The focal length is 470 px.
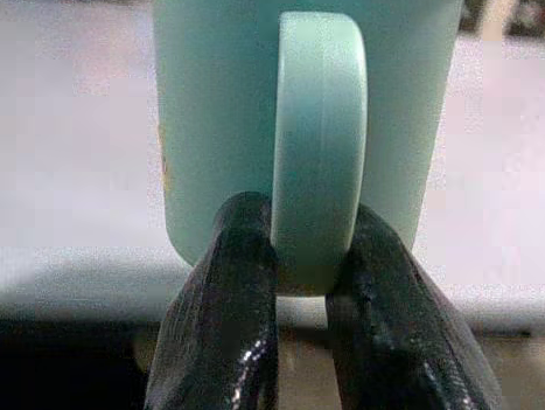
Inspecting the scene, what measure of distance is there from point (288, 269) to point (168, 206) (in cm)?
6.8

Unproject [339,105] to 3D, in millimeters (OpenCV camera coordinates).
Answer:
(10, -15, 72)

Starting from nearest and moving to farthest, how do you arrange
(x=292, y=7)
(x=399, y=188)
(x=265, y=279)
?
1. (x=265, y=279)
2. (x=292, y=7)
3. (x=399, y=188)

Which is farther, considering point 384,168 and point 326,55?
point 384,168

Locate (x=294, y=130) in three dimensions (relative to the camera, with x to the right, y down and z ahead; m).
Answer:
(0.003, -0.011, 0.072)

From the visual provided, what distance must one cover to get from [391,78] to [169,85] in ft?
0.170

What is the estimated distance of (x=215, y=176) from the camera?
0.351 feet

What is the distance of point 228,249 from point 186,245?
6.2cm

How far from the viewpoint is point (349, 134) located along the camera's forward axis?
0.072 meters

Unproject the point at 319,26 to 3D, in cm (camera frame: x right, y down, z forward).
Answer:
(0.8, -3.0, 7.7)

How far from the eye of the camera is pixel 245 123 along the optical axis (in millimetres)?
94

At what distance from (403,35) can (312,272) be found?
0.052 meters

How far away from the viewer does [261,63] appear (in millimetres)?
90

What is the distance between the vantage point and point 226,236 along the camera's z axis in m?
0.073

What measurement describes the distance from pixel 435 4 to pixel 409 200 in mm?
47

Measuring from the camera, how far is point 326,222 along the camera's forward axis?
7.2 cm

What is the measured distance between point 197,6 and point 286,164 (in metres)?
0.046

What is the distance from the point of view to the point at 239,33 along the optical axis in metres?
0.091

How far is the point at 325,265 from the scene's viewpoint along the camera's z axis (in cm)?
7.4

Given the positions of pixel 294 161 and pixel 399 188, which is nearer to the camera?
pixel 294 161

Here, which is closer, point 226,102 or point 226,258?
point 226,258

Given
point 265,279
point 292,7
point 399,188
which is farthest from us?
point 399,188

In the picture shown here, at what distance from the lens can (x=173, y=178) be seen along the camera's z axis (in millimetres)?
123
